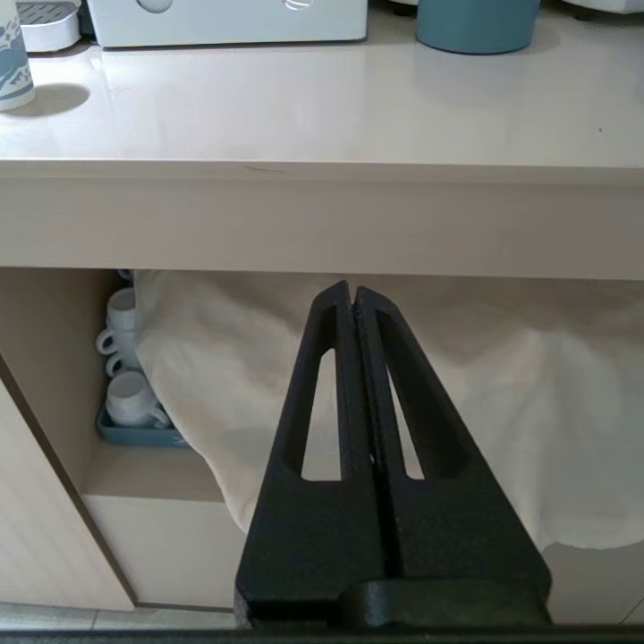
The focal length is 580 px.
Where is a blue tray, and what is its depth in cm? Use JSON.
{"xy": [136, 436], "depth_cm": 80.7}
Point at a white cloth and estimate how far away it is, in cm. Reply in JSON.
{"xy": [557, 354], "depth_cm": 66.7}
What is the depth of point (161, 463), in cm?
79.3
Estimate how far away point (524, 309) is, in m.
0.686
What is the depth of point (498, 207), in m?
0.423
